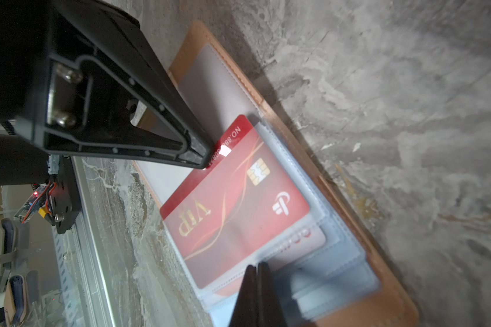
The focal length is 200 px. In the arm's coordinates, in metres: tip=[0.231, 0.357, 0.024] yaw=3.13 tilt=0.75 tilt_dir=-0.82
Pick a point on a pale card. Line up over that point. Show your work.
Pale card: at (306, 239)
Where the gripper would land: (265, 265)
Offset right in the image ~ 0.027 m
Offset up in the image ~ 0.019 m
Image right, in the arm's axes = (cos(yaw), sin(yaw)) = (cos(3.13), sin(3.13)) = (-1.000, 0.012)
Image up, in the arm's axes = (-sin(yaw), cos(yaw)) = (-0.012, -1.000)
Move = offset right * image right + offset up * image up = 0.027 * (-1.000, 0.012) + 0.019 * (-0.012, -1.000) = (-0.027, -0.019) m
Target = tip + move = (0.231, 0.357) + (-0.027, -0.019) = (0.204, 0.338) m
Distance to move = sqrt((-0.027)**2 + (-0.019)**2) = 0.033 m
Lined up before the move (within 0.02 m)? 0.033 >= 0.02, so no
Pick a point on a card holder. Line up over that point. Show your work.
Card holder: at (391, 309)
Where the gripper would land: (265, 265)
Offset right in the image ~ 0.056 m
Offset up in the image ~ -0.001 m
Image right, in the arm's axes = (cos(yaw), sin(yaw)) = (cos(3.13), sin(3.13)) = (-1.000, 0.012)
Image up, in the arm's axes = (-sin(yaw), cos(yaw)) = (-0.012, -1.000)
Move = offset right * image right + offset up * image up = 0.056 * (-1.000, 0.012) + (-0.001) * (-0.012, -1.000) = (-0.056, 0.002) m
Target = tip + move = (0.231, 0.357) + (-0.056, 0.002) = (0.175, 0.359) m
Distance to move = sqrt((-0.056)**2 + 0.002**2) = 0.056 m
Lined up before the move (within 0.02 m)? 0.056 >= 0.02, so no
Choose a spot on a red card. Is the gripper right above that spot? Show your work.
Red card: at (236, 203)
Where the gripper would land: (265, 265)
Offset right in the image ~ -0.007 m
Offset up in the image ~ 0.032 m
Image right, in the arm's axes = (cos(yaw), sin(yaw)) = (cos(3.13), sin(3.13)) = (-1.000, 0.012)
Image up, in the arm's axes = (-sin(yaw), cos(yaw)) = (-0.012, -1.000)
Move = offset right * image right + offset up * image up = -0.007 * (-1.000, 0.012) + 0.032 * (-0.012, -1.000) = (0.007, -0.032) m
Target = tip + move = (0.231, 0.357) + (0.007, -0.032) = (0.238, 0.325) m
Distance to move = sqrt(0.007**2 + (-0.032)**2) = 0.033 m
Lined up (within 0.02 m)? 0.033 >= 0.02, so no
